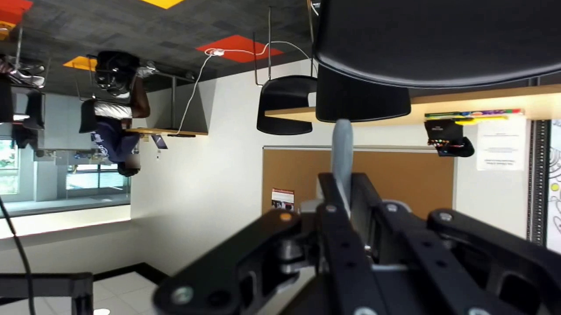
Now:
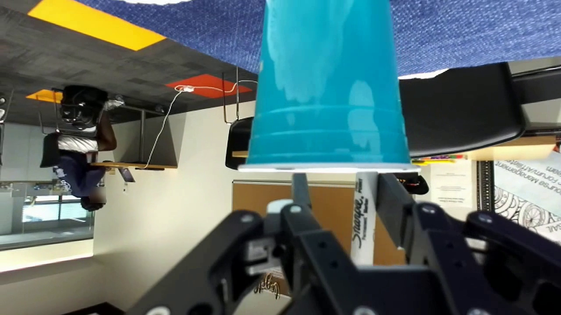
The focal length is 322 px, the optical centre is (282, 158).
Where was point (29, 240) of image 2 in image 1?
[72, 204]
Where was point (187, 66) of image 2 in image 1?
[217, 26]
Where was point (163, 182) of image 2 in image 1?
[194, 149]
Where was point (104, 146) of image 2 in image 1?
[138, 113]
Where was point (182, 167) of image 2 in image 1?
[212, 133]
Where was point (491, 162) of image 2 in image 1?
[548, 121]
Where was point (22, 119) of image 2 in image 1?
[60, 89]
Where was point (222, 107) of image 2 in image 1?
[253, 71]
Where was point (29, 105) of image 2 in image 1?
[66, 74]
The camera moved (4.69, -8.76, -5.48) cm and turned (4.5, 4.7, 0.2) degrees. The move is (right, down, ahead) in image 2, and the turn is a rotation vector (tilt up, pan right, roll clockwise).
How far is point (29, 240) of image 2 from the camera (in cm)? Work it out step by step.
Same point in image 1: (72, 204)
Lens distortion: small
Without the rotation = (72, 204) rotated by (-4.5, -4.7, -0.2) degrees = (29, 235)
Parallax in y = 235 - 240 = -5 px, too small to triangulate
Depth by eye ≈ 467.3 cm
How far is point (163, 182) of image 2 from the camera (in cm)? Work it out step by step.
Same point in image 1: (194, 149)
Lens distortion: small
Without the rotation = (194, 149) rotated by (-4.5, -4.7, -0.2) degrees = (165, 175)
Parallax in y = 175 - 182 = -7 px, too small to triangulate
Depth by eye ≈ 376.2 cm
